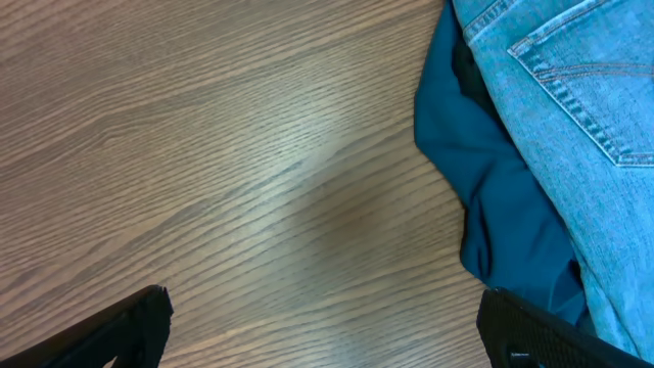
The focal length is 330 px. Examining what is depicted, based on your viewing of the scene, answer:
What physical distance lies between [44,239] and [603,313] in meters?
0.479

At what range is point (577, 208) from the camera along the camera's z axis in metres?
0.253

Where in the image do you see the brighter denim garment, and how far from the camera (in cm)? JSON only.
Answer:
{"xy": [572, 102], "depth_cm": 24.7}

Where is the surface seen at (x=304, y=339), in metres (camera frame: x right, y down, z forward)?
(-0.018, 0.143, 0.301)

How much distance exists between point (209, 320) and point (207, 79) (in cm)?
21.7

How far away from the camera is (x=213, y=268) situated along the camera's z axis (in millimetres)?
298

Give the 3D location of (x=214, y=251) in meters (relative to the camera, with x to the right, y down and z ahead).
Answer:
(-0.099, 0.062, 0.298)

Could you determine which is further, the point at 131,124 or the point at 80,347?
the point at 131,124

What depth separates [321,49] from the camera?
0.953ft

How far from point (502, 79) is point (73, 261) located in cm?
40.1

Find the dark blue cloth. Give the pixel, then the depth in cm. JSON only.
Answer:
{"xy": [491, 205], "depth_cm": 27.0}

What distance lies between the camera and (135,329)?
0.078 metres

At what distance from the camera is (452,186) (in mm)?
294

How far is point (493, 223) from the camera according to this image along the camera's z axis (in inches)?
10.54

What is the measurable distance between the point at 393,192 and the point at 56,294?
320 millimetres

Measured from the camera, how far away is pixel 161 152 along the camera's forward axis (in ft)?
0.964

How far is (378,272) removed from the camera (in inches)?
11.75

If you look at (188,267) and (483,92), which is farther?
(188,267)
